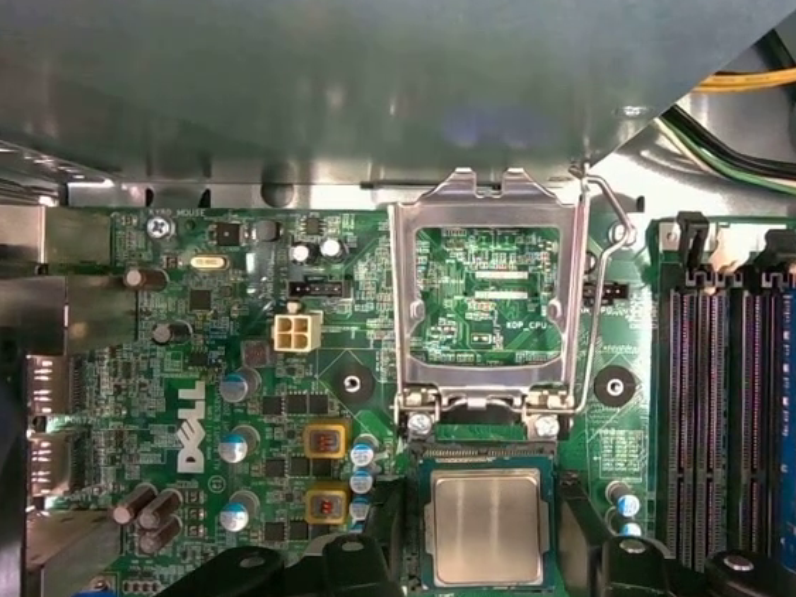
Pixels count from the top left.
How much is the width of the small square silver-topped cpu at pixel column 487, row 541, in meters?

Roughly 0.03 meters

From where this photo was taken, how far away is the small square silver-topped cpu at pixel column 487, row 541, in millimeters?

Roughly 153 millimeters

